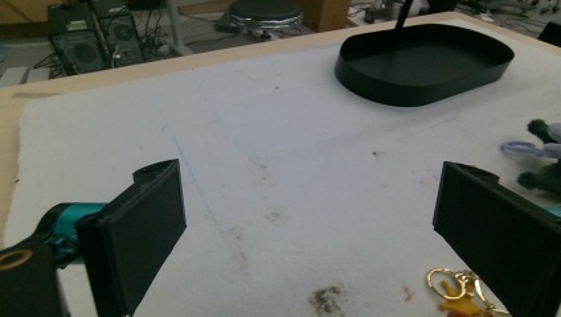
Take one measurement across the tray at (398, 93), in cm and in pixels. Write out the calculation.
Real span ≈ 24.5 cm
Opposite edges: (336, 65), (507, 65)
Apparent span = 507 − 336 = 171 px
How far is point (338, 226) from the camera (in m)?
0.23
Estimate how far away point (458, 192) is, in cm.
8.9
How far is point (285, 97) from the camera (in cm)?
35.7
